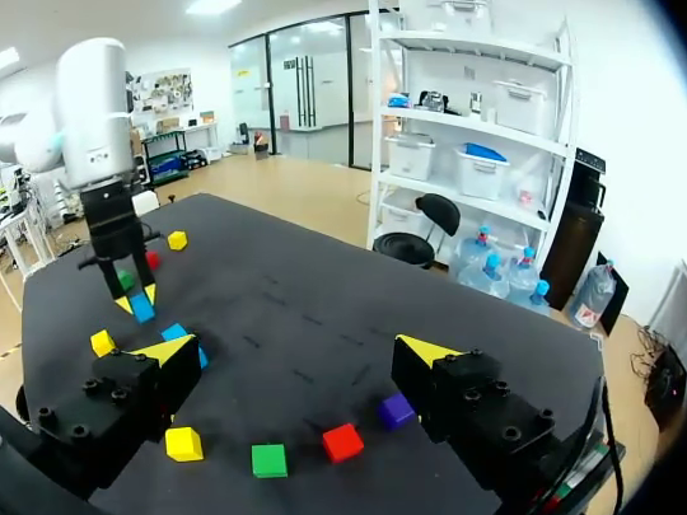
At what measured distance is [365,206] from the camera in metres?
2.573

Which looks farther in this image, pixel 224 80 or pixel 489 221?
pixel 224 80

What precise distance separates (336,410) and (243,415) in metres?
0.104

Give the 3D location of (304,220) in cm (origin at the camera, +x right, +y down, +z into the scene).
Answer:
(-33.4, -32.0, 230.1)

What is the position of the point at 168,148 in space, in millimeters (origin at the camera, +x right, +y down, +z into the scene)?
(-2740, -1753, 3362)

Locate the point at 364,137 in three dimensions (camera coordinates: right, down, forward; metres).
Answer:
(0.319, -1.595, 3.362)

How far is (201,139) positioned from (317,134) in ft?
6.631

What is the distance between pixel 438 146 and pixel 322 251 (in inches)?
59.59

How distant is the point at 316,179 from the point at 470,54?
7.650ft

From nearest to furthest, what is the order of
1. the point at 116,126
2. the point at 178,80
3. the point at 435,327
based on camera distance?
1. the point at 116,126
2. the point at 435,327
3. the point at 178,80

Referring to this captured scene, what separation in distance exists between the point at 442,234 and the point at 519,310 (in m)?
1.029

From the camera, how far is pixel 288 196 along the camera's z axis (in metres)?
2.750

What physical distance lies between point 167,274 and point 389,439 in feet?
1.550

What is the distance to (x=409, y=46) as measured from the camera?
134.7 cm

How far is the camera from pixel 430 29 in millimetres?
1229

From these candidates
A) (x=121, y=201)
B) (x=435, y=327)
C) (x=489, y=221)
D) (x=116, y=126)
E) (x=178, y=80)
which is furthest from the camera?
(x=178, y=80)

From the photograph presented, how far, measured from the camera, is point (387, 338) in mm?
358

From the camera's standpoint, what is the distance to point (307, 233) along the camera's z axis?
1.923 ft

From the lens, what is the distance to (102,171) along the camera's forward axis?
0.641ft

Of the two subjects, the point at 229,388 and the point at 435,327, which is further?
the point at 435,327

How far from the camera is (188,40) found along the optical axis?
2783 millimetres

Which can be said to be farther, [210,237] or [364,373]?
[210,237]

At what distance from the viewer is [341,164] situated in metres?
3.740
